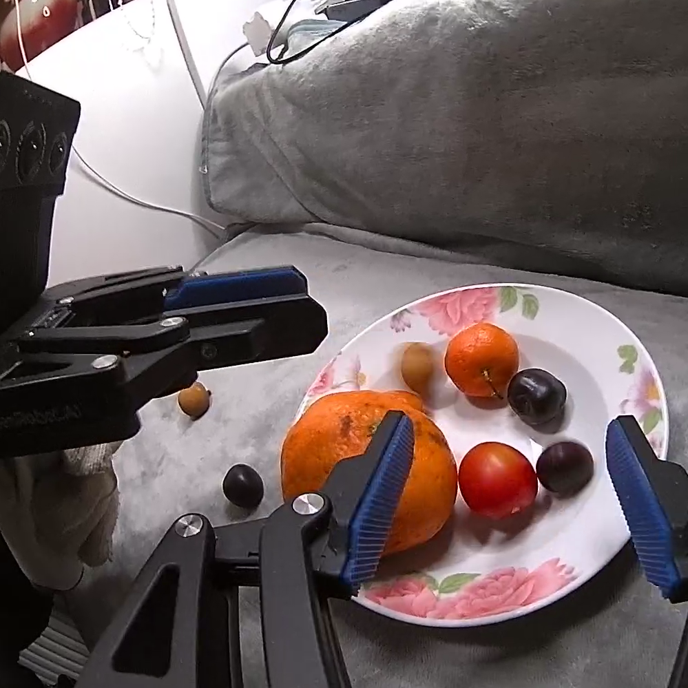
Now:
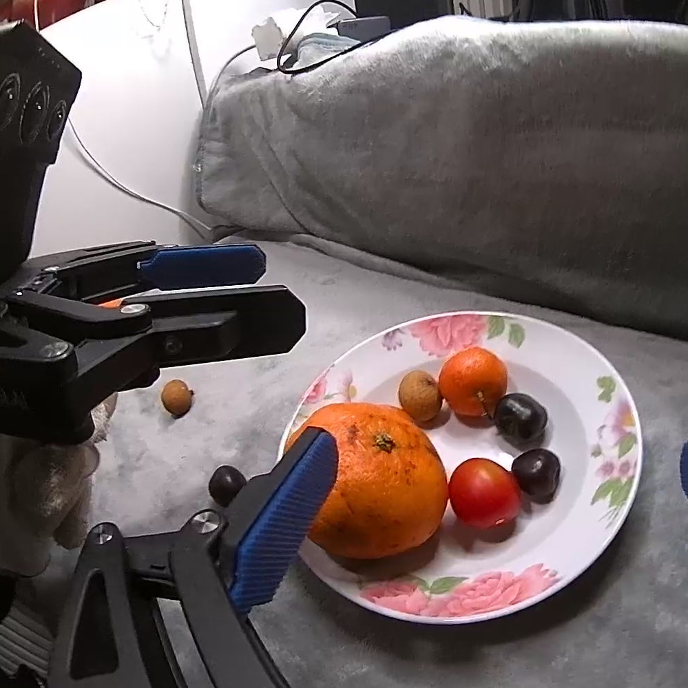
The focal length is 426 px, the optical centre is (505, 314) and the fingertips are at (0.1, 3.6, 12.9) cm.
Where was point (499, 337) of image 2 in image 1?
[512, 310]
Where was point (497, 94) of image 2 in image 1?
[486, 54]
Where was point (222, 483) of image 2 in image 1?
[236, 482]
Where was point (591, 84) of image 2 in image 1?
[585, 30]
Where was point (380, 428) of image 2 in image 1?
[377, 417]
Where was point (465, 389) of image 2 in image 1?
[469, 369]
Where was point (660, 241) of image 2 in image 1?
[678, 193]
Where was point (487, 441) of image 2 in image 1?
[500, 423]
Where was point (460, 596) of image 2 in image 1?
[470, 596]
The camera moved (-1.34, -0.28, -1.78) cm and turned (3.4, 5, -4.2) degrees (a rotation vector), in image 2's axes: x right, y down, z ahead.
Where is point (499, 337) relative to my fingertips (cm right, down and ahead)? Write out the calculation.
In image 1: (512, 310)
Lens distortion: small
Corrected for the turn = (512, 310) rotated by (-3.4, -5, 4.2) degrees = (474, 334)
Disparity in x = 474 - 499 = -25 px
Pixels from centre = 474 - 505 = -31 px
Depth = (focal length * move right - pixels from centre * move ahead) / disparity = (426 * (-1.34) - (-31) * (-1.78)) / (-25) = (-570.84 - 55.18) / (-25) = -626.02 / (-25) = 25.0 cm
Right of the camera = (x - centre x) * depth / focal length = (499 - 505) * 25.0 / 426 = -0.4 cm
Down from the camera = (y - centre y) * depth / focal length = (337 - 314) * 25.0 / 426 = 1.3 cm
Offset = (right, down, depth) - fingertips = (-0.4, 1.3, 25.0) - (0.1, 3.6, 12.9) = (-0.5, -2.3, 12.1) cm
Would the fingertips close on that exact spot? no
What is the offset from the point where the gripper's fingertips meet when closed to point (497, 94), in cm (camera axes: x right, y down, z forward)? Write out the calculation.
In image 1: (486, 54)
Lens distortion: noticeable, but triangulation still works here
Corrected for the turn = (486, 54) rotated by (-3.4, -5, 4.2) degrees = (468, 84)
Disparity in x = 468 - 497 = -29 px
Pixels from centre = 468 - 505 = -37 px
Depth = (focal length * move right - pixels from centre * move ahead) / disparity = (426 * (-1.34) - (-37) * (-1.78)) / (-29) = (-570.84 - 65.86) / (-29) = -636.7 / (-29) = 22.0 cm
Right of the camera ~ -0.5 cm
Down from the camera ~ -12.5 cm
Offset = (right, down, depth) - fingertips = (-0.5, -12.5, 22.0) - (0.1, 3.6, 12.9) = (-0.6, -16.1, 9.1) cm
Would the fingertips close on that exact spot? no
